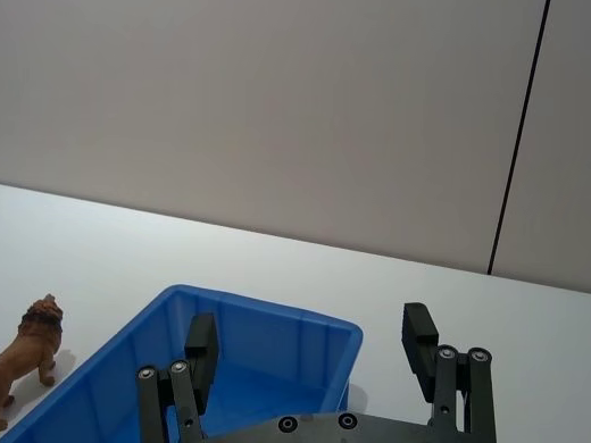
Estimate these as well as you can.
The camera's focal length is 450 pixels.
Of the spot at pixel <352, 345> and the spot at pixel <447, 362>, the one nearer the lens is the spot at pixel <447, 362>.
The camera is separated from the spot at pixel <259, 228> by 656 mm.
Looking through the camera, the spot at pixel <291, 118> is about 571 mm away.
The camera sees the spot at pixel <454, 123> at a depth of 506 mm.
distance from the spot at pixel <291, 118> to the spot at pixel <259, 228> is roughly 173 mm
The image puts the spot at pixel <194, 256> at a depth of 587 mm.
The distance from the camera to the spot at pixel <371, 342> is 443 mm.
